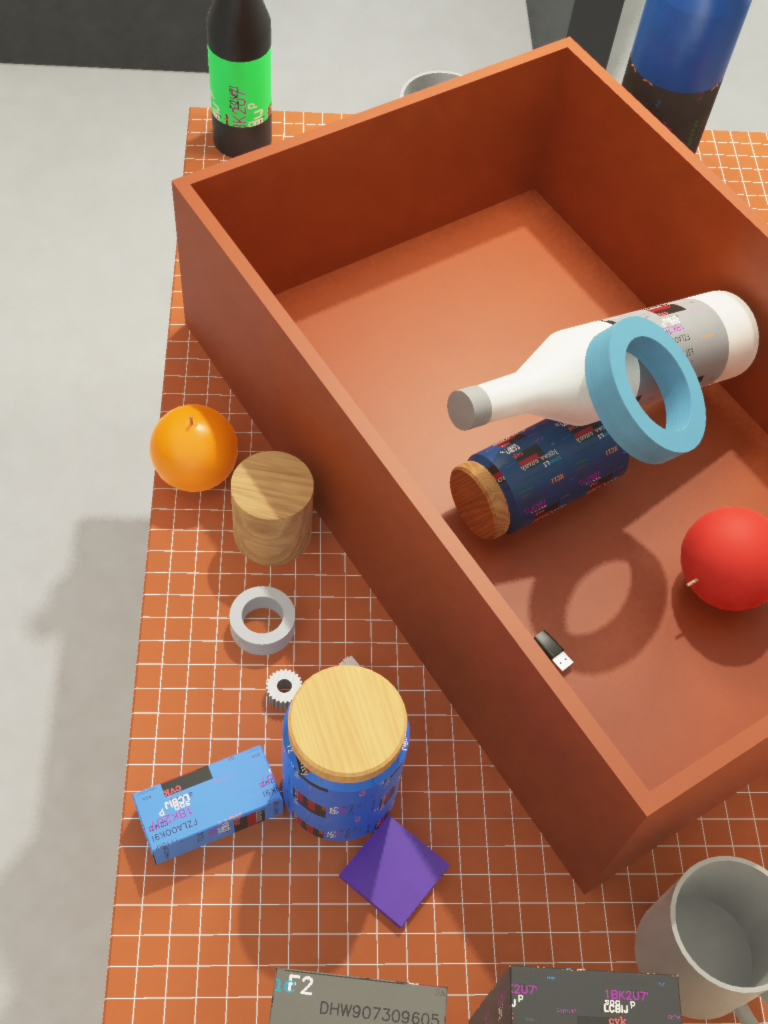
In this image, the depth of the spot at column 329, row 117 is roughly 125.9 cm.
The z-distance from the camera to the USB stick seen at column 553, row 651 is 92.7 cm.
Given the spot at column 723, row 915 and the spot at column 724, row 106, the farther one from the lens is the spot at column 724, row 106.
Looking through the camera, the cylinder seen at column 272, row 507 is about 91.2 cm away.
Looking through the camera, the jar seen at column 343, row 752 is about 75.1 cm away.
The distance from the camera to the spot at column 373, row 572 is 93.6 cm.
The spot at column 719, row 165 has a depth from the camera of 126.4 cm.
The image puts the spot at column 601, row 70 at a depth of 106.4 cm.
